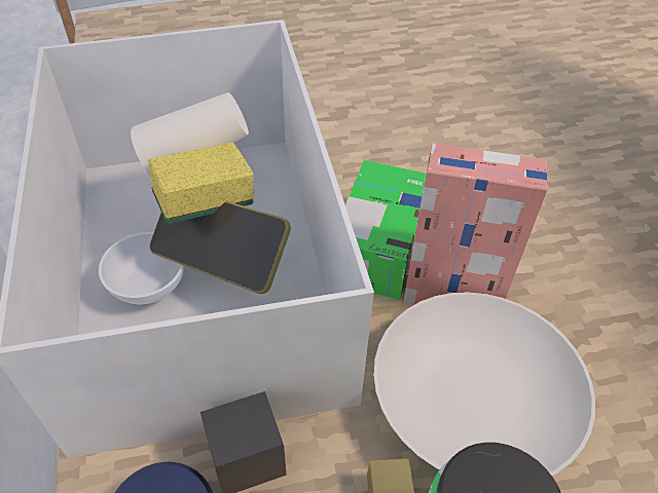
Question: Next, the distance between the block seen at (x=245, y=443) and the box seen at (x=386, y=222).
Answer: 10.3 inches

Question: How far does the phone seen at (x=226, y=244) lie from the point of view of this shot?
Answer: 23.9 inches

Question: Need the farther of the box seen at (x=386, y=222) and point (x=318, y=384) from the camera.
Answer: The box seen at (x=386, y=222)

Question: What's the distance to the block seen at (x=245, y=443) from the camera position?
Answer: 19.2 inches

